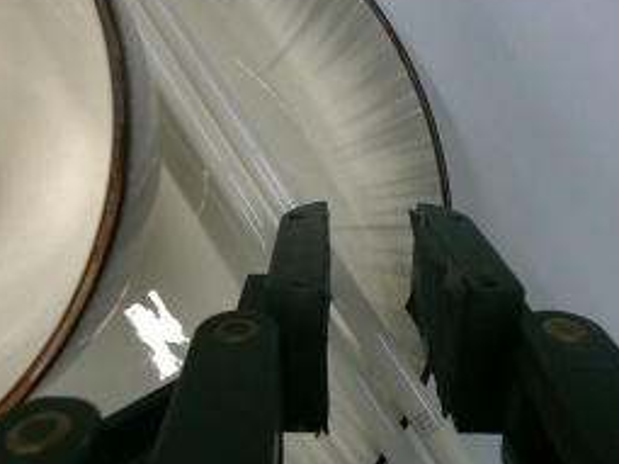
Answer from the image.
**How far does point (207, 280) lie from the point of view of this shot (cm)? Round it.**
Looks like 12cm.

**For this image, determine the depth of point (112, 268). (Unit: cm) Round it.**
7cm or so.

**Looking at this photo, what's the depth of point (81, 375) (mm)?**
Somewhere near 126mm.

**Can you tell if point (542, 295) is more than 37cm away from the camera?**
No.

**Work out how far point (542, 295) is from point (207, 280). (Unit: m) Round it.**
I get 0.10m.

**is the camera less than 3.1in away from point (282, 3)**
No.

